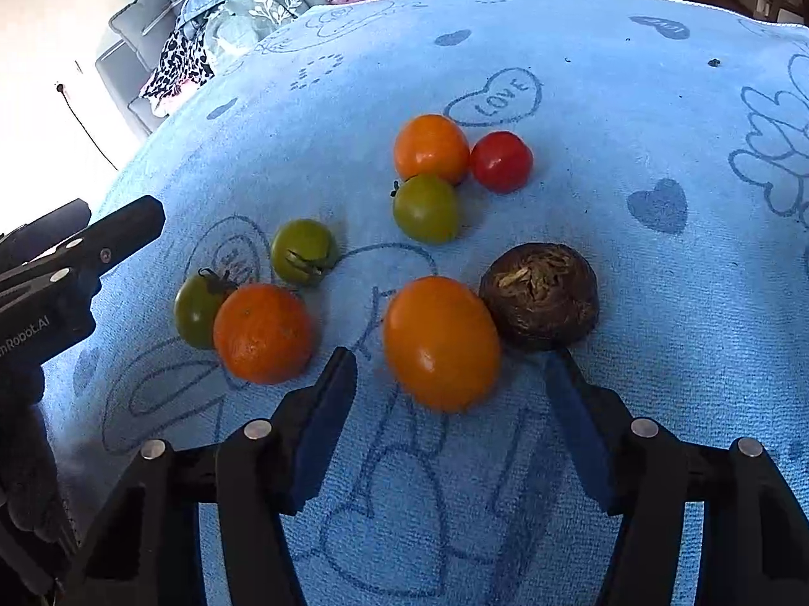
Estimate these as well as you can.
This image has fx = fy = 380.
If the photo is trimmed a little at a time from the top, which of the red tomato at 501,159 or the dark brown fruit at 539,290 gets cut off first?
the red tomato
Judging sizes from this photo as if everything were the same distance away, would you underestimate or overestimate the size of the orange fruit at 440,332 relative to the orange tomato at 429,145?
overestimate
